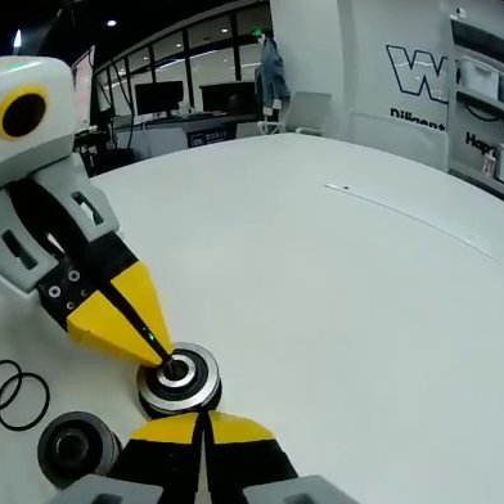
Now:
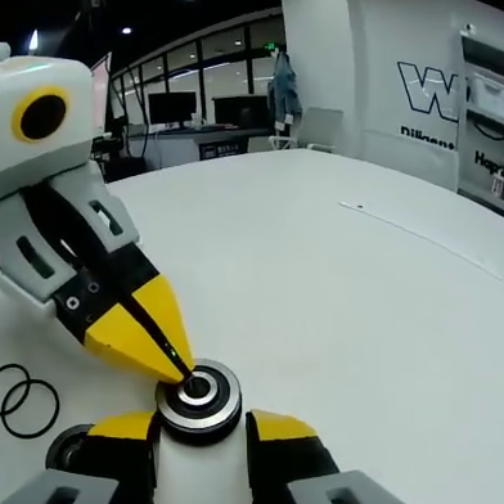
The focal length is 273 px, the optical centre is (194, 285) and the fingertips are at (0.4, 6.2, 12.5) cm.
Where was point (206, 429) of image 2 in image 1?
[185, 410]
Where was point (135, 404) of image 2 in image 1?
[121, 391]
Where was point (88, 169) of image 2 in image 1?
[70, 161]
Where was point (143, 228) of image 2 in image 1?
[126, 218]
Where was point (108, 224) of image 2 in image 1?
[90, 214]
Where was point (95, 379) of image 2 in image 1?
[84, 369]
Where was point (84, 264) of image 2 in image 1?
[66, 254]
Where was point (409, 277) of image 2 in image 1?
[397, 257]
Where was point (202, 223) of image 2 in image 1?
[187, 210]
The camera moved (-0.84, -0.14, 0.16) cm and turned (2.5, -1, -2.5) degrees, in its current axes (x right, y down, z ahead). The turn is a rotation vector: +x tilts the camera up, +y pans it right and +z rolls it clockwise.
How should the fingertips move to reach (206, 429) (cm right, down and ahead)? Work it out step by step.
Match in image 1: (185, 410)
Lens distortion: too large to triangulate
Depth ≈ 11.1 cm
Right of the camera ≈ 0.6 cm
Down from the camera ≈ 6.5 cm
From the fingertips = (right, down, depth) − fingertips = (0.6, 6.5, 11.1) − (0.4, 6.2, 12.5) = (0.2, 0.3, -1.4) cm
Is that point where the fingertips would close? yes
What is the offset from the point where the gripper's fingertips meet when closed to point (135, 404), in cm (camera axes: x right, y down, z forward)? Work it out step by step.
Match in image 1: (121, 391)
Lens distortion: too large to triangulate
Depth ≈ 14.0 cm
Right of the camera ≈ -3.3 cm
Down from the camera ≈ 6.7 cm
From the fingertips = (right, down, depth) − fingertips = (-3.3, 6.7, 14.0) − (0.4, 6.2, 12.5) = (-3.7, 0.5, 1.5) cm
Is that point where the fingertips would close? maybe
